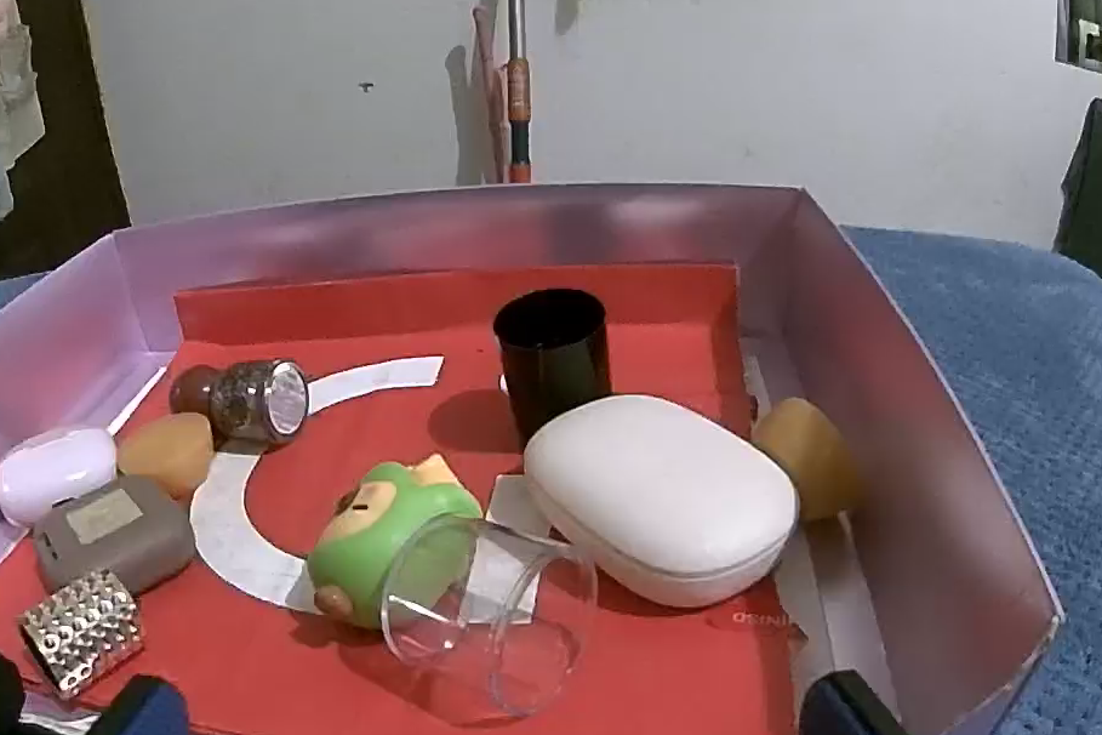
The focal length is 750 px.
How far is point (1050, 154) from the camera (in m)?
0.982
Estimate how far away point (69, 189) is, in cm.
110.4
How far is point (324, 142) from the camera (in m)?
1.191
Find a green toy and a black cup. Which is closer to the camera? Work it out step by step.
Green toy: pixel (398, 497), depth ≈ 18.0 cm
Black cup: pixel (559, 383), depth ≈ 22.6 cm
Comparison: 18.0 < 22.6
Closer: green toy
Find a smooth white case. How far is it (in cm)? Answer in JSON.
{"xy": [680, 508], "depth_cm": 17.9}
